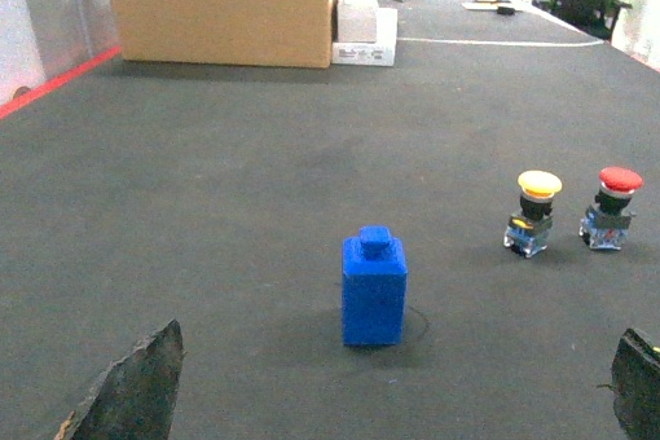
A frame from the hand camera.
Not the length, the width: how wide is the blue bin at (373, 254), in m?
about 0.045 meters
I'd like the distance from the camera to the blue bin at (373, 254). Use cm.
about 37.3 centimeters
